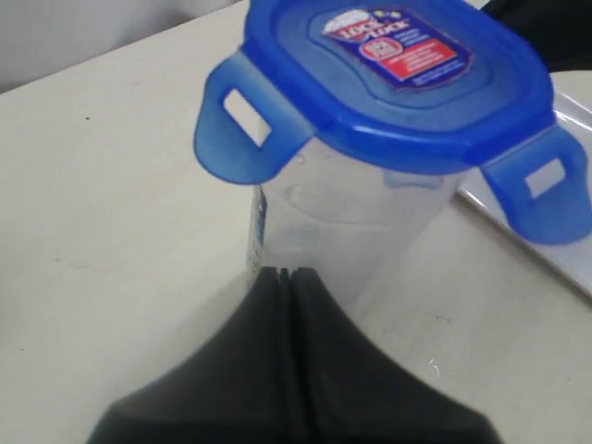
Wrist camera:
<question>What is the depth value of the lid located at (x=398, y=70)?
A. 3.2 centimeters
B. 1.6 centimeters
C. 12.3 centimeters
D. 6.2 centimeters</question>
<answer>C</answer>
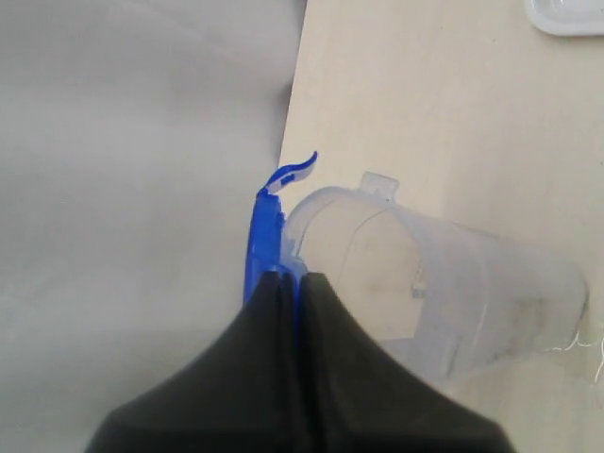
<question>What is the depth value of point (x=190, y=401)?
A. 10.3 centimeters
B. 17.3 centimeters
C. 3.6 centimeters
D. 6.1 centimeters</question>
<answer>D</answer>
